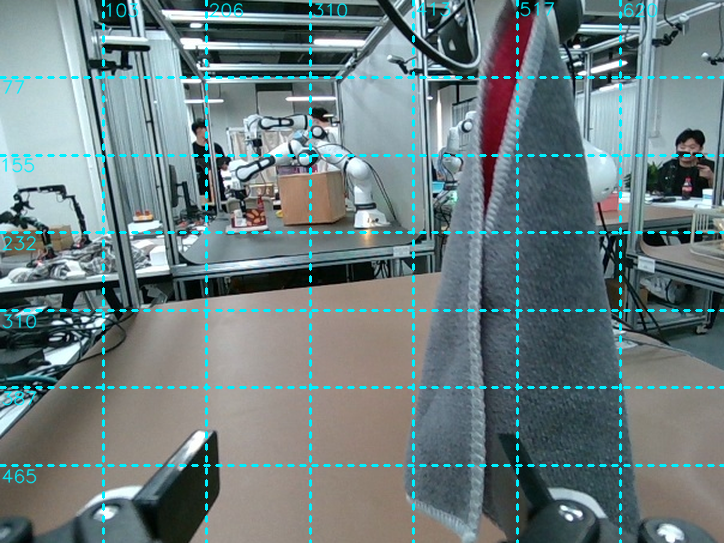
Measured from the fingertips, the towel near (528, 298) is 8 centimetres away.
